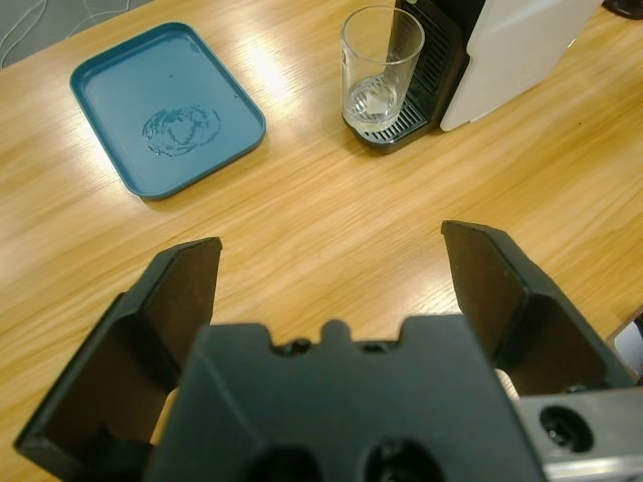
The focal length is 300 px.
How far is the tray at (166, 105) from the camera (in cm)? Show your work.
Actual size ≈ 17.3 cm
Opposite edges: (101, 144), (228, 72)
Size in the image = √((228 - 101)² + (144 - 72)²) = 146 px
Depth = focal length × actual size / size in the image = 300 × 17.3 / 146 = 35.5 cm
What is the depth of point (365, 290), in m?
0.299
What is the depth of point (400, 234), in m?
0.318
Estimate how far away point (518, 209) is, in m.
0.329
